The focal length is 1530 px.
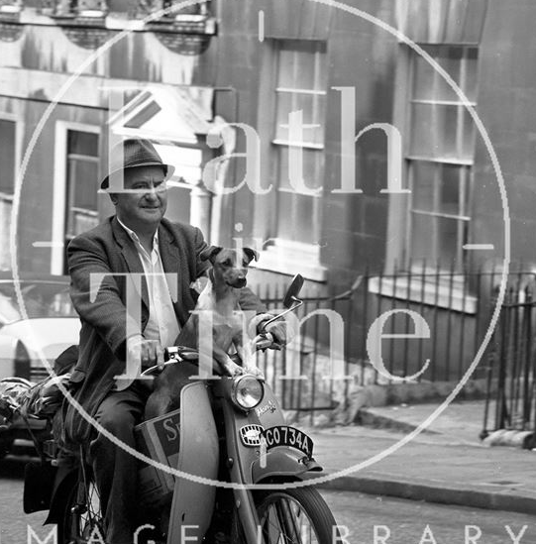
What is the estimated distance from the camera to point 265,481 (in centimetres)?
604

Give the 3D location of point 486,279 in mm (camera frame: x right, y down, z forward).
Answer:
(1918, 69, 13449)

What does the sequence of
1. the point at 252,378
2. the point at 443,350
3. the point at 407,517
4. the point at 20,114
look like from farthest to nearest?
1. the point at 20,114
2. the point at 443,350
3. the point at 407,517
4. the point at 252,378

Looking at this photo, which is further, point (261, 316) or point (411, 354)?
point (411, 354)

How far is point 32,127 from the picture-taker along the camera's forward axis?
20987 millimetres

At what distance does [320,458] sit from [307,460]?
5.25 meters

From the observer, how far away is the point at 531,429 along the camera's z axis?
11518 mm

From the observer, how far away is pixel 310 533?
5.96m

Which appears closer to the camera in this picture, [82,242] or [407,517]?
[82,242]

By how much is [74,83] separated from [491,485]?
38.5 ft

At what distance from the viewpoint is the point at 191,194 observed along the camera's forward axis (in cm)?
1746

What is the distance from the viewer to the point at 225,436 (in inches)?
246

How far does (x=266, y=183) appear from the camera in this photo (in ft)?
54.0

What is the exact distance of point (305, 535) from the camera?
597cm

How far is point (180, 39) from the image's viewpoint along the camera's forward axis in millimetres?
17824

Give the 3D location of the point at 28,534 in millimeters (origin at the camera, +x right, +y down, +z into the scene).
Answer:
(-1377, 1508, 8813)

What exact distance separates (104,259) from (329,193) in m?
9.07

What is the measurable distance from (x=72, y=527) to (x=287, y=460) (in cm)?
153

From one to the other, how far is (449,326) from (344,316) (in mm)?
1699

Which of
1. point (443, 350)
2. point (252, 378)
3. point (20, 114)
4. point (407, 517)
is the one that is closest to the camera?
point (252, 378)

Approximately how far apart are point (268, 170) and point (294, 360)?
6.98ft

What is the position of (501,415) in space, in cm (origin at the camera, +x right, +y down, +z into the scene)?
(177, 109, 1166)

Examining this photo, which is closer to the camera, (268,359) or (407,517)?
(407,517)
